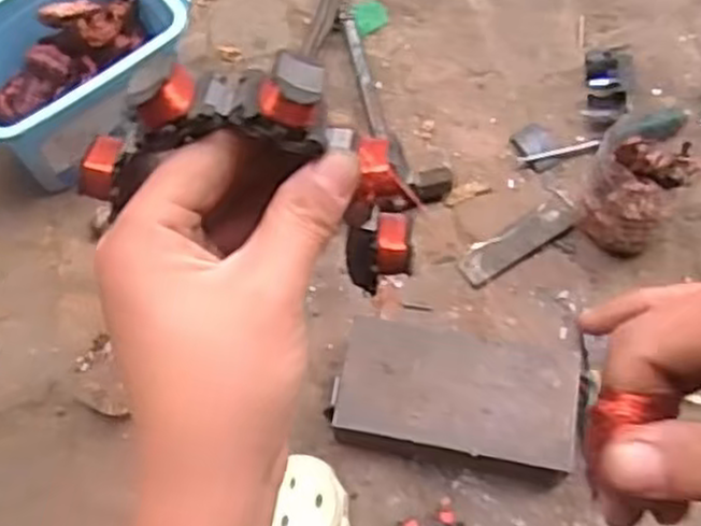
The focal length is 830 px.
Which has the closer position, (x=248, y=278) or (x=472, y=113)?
(x=248, y=278)

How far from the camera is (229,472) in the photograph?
234 mm

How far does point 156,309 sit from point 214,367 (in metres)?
0.025

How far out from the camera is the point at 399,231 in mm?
303

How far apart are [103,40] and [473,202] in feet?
1.507

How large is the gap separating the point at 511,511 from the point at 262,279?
0.637m

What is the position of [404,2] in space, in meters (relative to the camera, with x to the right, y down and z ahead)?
(0.066, -0.326, 1.058)

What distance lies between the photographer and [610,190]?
84.8 centimetres

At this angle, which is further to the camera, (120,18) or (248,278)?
(120,18)

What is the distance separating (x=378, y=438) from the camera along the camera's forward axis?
32.72 inches

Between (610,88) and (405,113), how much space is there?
0.221 metres

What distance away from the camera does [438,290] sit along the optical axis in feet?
2.944

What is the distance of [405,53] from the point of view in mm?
1020

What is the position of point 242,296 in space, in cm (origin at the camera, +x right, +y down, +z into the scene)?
(-3.2, 1.0, 24.2)

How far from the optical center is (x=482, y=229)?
925 millimetres

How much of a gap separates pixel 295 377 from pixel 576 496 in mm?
640

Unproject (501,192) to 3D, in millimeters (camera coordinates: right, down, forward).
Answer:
(164, -78, 942)

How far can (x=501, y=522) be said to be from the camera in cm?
80.9

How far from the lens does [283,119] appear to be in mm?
256

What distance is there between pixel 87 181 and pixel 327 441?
604 mm
